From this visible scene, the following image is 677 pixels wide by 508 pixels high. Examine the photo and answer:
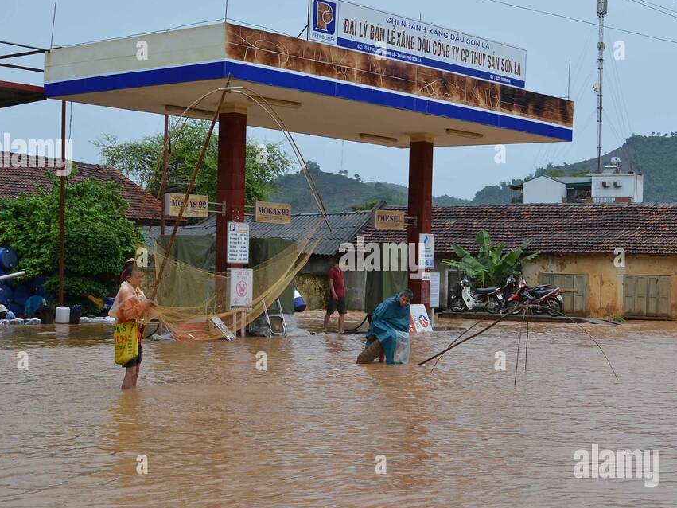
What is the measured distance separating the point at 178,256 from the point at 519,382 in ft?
34.8

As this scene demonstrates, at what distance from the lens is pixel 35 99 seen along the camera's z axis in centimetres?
2114

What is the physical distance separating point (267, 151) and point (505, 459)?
57465 mm

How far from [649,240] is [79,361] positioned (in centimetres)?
2315

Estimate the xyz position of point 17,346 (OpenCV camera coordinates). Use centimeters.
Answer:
(-579, 168, 1905)

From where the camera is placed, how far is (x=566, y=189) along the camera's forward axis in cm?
6885

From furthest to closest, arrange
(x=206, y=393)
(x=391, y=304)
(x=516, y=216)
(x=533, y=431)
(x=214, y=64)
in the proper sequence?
1. (x=516, y=216)
2. (x=214, y=64)
3. (x=391, y=304)
4. (x=206, y=393)
5. (x=533, y=431)

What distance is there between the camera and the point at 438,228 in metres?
39.6

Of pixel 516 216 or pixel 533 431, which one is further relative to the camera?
pixel 516 216

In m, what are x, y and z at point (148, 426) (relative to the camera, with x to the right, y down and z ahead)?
(-1.91, 1.74, 10.56)

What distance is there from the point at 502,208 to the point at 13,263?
19.7 metres

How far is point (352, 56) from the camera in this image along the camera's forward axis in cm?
2241

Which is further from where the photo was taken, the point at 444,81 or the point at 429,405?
the point at 444,81

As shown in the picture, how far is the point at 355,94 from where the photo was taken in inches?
880

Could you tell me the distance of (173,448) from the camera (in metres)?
9.40

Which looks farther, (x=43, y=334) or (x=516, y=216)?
(x=516, y=216)

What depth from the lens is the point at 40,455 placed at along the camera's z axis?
29.3ft

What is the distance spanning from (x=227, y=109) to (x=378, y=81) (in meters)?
3.31

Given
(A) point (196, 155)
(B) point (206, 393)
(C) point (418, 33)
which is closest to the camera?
(B) point (206, 393)

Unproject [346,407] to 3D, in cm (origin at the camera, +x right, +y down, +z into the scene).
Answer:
(9, 181, 1227)

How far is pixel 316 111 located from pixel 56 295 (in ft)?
26.7

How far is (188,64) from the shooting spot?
2033 centimetres

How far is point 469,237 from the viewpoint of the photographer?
3814cm
